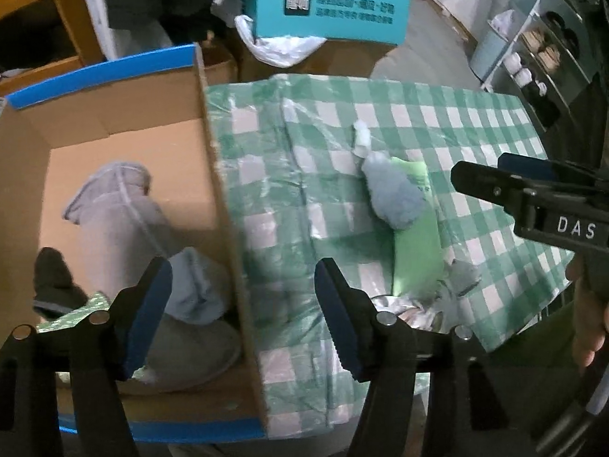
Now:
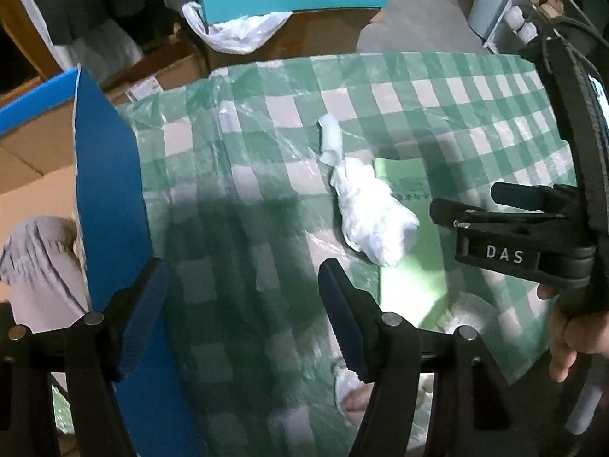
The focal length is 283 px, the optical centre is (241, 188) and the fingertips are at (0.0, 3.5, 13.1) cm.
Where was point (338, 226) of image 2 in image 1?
[366, 200]
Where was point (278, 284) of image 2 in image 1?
[326, 235]
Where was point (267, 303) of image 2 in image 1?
[319, 249]
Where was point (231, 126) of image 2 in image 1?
[291, 118]
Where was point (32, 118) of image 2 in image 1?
[133, 77]
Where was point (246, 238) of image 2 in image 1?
[303, 199]
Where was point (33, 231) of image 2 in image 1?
[120, 172]
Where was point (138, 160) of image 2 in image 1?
[209, 133]
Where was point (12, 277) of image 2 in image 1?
[85, 214]
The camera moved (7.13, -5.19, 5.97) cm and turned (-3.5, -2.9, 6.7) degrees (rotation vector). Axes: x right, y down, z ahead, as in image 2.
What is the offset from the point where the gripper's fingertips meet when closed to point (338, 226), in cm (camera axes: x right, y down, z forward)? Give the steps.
In image 1: (366, 200)
Lens distortion: small
Corrected for the turn = (366, 200) rotated by (3.5, 2.9, -6.7) degrees = (383, 167)
Parallax in y = 167 - 226 = -59 px
Pixels from centre = 167 - 188 = -21 px
Depth = (focal length * move down - pixels from centre * move ahead) / parallax = (283 * (-5.19) - (-21) * 5.97) / (-59) = (-1468.77 - (-125.37)) / (-59) = -1343.4 / (-59) = 22.8 cm
Right of the camera ≈ 8.1 cm
Down from the camera ≈ 3.2 cm
From the fingertips = (right, down, depth) - fingertips = (8.1, 3.2, 22.8) - (0.0, 3.5, 13.1) = (8.1, -0.3, 9.7) cm
Between the fingers? no
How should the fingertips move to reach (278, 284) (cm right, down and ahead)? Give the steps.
In image 1: (326, 235)
Lens distortion: small
Corrected for the turn = (326, 235) rotated by (3.5, 2.9, -6.7) degrees = (345, 207)
Parallax in y = 207 - 284 = -77 px
Pixels from centre = 207 - 188 = 19 px
Depth = (focal length * move down - pixels from centre * move ahead) / parallax = (283 * (-5.19) - 19 * 5.97) / (-77) = (-1468.77 - 113.43) / (-77) = -1582.2 / (-77) = 20.5 cm
Right of the camera ≈ 2.8 cm
Down from the camera ≈ 7.4 cm
From the fingertips = (right, down, depth) - fingertips = (2.8, 7.4, 20.5) - (0.0, 3.5, 13.1) = (2.8, 3.9, 7.4) cm
Between the fingers? no
